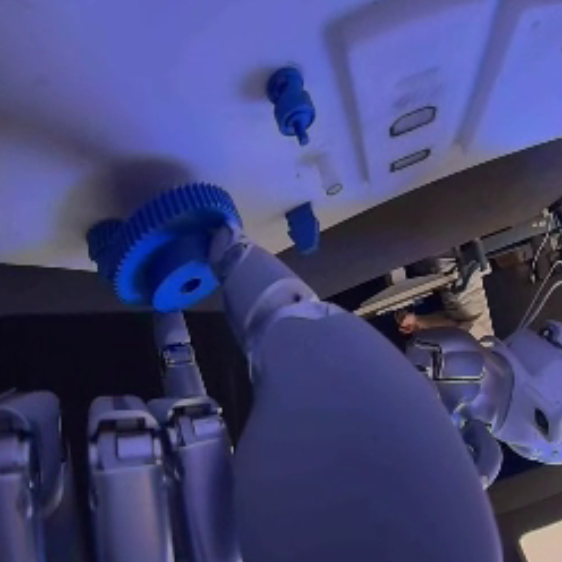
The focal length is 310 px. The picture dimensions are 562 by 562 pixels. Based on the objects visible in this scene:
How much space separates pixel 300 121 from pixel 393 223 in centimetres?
24.8

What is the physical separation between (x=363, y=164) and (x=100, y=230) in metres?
0.145

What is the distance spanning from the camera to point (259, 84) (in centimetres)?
10.5

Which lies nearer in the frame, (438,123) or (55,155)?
(55,155)

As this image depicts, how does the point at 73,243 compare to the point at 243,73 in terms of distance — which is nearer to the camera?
the point at 243,73

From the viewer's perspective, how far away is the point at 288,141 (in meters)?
0.142

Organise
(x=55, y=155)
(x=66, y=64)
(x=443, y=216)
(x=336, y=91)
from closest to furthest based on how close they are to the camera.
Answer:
(x=66, y=64)
(x=55, y=155)
(x=336, y=91)
(x=443, y=216)

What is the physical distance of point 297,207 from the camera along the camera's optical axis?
208mm

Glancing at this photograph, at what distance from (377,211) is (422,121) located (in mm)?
140

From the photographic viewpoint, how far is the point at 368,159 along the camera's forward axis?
0.163m

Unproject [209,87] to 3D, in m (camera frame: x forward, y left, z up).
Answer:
(0.097, 0.023, 0.054)

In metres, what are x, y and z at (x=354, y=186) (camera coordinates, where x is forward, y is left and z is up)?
(0.206, -0.050, 0.052)

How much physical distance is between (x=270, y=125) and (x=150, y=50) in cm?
6.0

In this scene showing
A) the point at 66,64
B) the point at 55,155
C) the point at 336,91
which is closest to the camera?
the point at 66,64

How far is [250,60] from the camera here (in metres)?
0.093

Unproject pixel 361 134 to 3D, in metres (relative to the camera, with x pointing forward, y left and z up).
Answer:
(0.141, -0.038, 0.057)

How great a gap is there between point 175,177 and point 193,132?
0.027 metres

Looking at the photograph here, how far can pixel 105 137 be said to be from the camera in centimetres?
9.4

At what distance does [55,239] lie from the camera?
127 mm

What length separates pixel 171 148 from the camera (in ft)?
0.379

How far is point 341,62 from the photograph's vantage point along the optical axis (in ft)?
0.336

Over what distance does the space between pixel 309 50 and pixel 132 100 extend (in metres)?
0.059

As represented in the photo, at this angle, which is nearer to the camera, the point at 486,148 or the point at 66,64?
the point at 66,64
